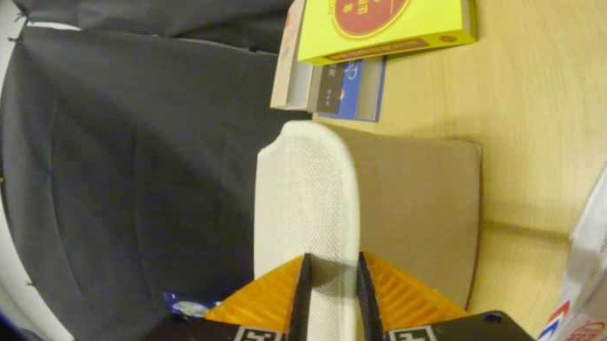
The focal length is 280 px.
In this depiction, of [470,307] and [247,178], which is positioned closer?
[470,307]

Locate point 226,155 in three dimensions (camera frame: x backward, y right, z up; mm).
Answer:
(-977, -276, 56)

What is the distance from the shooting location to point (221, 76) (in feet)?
3.028

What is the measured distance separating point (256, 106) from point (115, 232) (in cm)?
83.5

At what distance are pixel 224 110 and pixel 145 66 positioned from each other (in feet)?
1.243

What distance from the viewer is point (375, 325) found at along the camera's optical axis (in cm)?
8.0

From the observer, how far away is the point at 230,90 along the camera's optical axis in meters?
0.939

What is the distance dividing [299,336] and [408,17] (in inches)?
12.18

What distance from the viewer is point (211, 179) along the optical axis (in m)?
0.983

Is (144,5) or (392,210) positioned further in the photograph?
(144,5)

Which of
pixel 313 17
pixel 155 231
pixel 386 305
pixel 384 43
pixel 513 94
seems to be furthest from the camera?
pixel 155 231

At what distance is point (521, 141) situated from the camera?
0.180 meters

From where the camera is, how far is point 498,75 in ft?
0.650

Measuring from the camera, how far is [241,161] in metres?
0.989

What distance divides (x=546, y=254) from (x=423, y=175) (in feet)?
0.430

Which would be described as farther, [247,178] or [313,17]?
[247,178]

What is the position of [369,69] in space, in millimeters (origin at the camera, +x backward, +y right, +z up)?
(-369, 92, 164)

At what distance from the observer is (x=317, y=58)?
0.372 m

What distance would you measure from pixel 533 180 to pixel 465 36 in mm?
166

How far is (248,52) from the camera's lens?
0.922 meters

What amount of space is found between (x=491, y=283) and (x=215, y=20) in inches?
38.12

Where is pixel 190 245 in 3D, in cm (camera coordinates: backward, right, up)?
(-100.3, -44.5, -34.5)

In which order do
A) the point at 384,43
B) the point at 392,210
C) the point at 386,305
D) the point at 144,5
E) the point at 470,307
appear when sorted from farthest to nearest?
the point at 144,5 → the point at 384,43 → the point at 470,307 → the point at 392,210 → the point at 386,305
